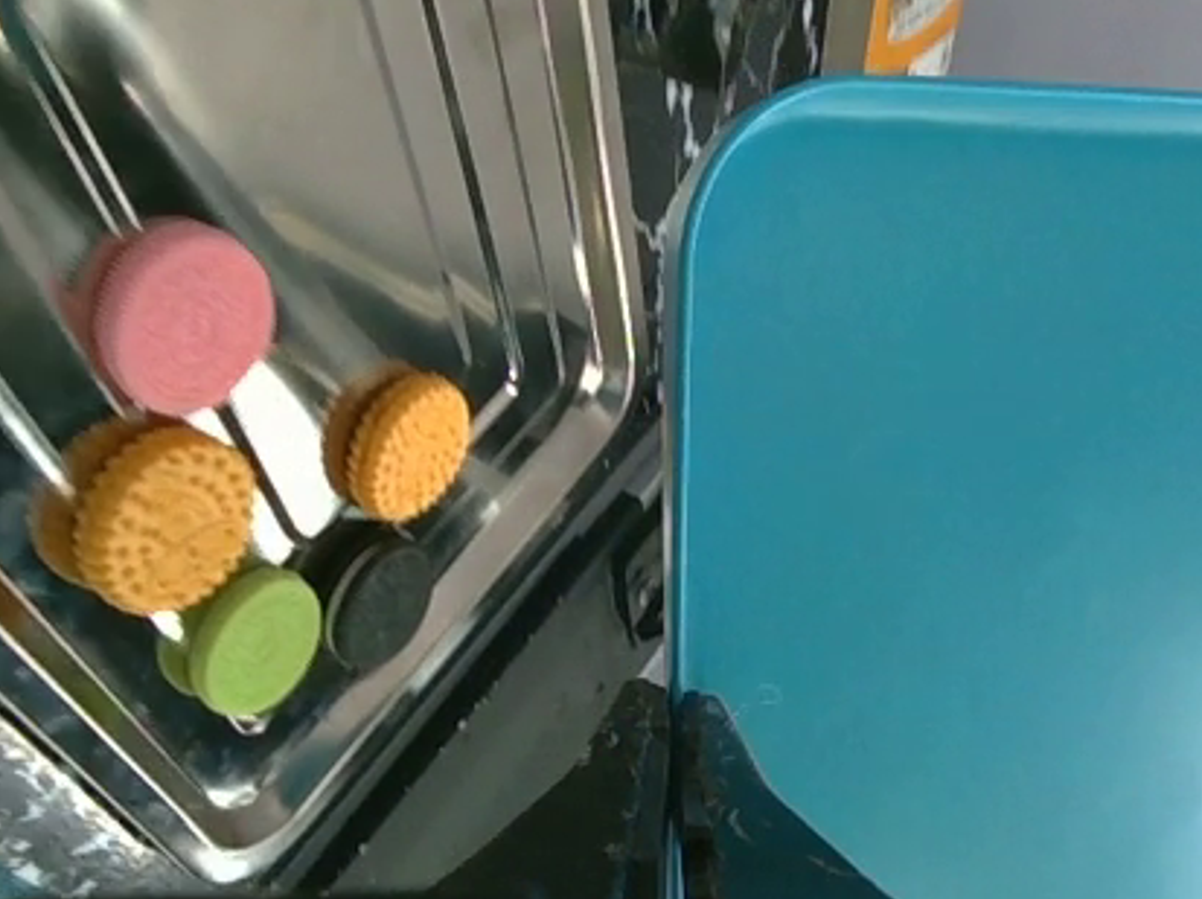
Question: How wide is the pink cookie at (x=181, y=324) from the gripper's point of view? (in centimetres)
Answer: Approximately 4.2 centimetres.

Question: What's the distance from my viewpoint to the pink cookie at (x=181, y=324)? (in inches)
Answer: Depth: 10.3 inches.

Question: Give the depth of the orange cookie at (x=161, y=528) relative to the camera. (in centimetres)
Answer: Around 27.3 centimetres.

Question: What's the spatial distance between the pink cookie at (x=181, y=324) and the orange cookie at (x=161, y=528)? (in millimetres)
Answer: I get 50 millimetres.

